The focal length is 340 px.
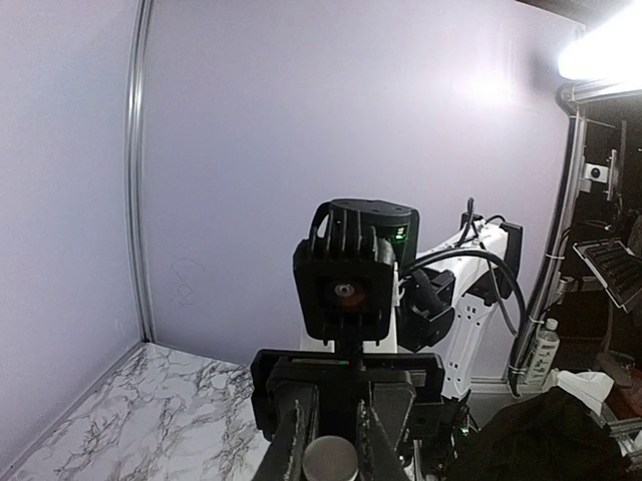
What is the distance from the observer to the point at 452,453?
53.2cm

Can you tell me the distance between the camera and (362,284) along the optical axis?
120 mm

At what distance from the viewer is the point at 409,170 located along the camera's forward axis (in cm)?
67.3

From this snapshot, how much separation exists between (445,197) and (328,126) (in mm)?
286

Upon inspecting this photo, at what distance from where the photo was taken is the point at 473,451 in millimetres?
483

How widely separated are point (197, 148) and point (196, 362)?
520 mm

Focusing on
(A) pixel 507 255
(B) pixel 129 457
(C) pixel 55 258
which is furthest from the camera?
(C) pixel 55 258

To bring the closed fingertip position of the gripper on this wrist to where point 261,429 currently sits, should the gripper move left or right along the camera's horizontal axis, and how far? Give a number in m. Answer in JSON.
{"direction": "left", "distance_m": 0.040}

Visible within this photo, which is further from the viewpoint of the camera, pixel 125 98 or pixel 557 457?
pixel 125 98

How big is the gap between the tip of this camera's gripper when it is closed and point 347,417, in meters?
0.068

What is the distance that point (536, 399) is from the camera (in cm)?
59.2

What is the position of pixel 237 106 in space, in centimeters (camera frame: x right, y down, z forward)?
(-19.7, -30.8, 68.1)

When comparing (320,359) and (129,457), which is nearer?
(320,359)

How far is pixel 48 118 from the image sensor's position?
1.501 ft

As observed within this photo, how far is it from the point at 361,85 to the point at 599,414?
0.888 m

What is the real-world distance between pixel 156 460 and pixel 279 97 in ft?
2.477

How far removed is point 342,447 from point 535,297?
2.634 ft

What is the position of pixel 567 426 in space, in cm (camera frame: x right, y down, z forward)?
(49.5, 37.0, 51.1)

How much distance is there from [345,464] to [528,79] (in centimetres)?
78.1

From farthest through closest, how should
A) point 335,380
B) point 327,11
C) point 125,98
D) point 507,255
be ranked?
point 125,98 > point 327,11 > point 507,255 > point 335,380

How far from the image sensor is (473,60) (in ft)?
1.925

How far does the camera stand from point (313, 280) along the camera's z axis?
12.0 cm

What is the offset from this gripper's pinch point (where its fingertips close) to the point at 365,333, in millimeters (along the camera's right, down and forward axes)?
(15, -18, 41)

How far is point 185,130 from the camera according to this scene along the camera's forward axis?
710mm

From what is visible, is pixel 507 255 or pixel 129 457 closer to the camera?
pixel 507 255

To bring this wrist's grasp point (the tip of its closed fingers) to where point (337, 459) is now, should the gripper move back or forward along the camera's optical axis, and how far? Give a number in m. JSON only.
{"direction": "back", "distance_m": 0.026}

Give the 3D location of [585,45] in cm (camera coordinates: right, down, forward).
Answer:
(44.5, -34.9, 39.5)
